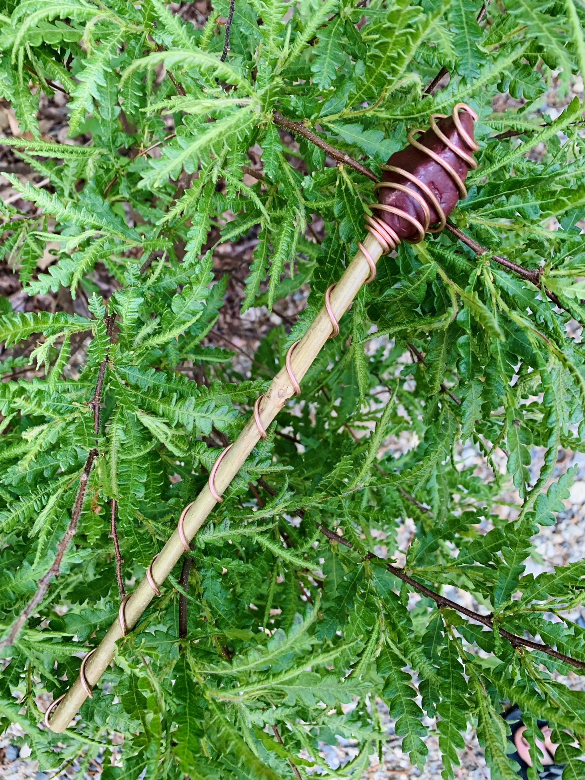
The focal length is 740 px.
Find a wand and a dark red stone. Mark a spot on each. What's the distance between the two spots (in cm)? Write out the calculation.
Wand: pixel (391, 225), depth ≈ 31.0 cm
Dark red stone: pixel (426, 175), depth ≈ 30.3 cm
Offset across the image ≈ 2.3 cm
Depth offset = 31.0 - 30.3 = 0.7 cm
Total distance = √(offset across the image² + depth offset²) = √(2.3² + 0.7²) = 2.4 cm
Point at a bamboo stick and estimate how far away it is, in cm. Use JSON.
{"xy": [225, 474], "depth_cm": 34.5}
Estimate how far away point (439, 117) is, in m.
0.312
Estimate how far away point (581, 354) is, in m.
0.314
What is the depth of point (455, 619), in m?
0.356
